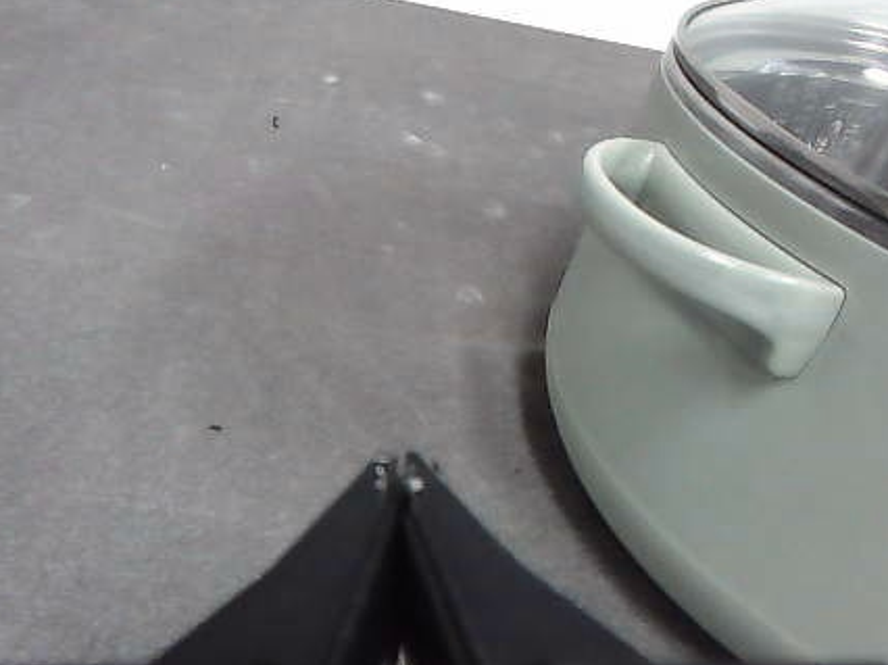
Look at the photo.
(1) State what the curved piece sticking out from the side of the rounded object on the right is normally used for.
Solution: It is a handle, used for gripping and lifting the object.
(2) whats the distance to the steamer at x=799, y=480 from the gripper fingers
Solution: Roughly 14.9 centimetres
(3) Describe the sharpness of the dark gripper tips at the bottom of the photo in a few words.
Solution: Blurry and out of focus.
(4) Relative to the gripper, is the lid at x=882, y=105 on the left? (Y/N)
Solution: N
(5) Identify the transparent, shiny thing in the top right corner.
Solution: It is a clear lid with a dark rim.
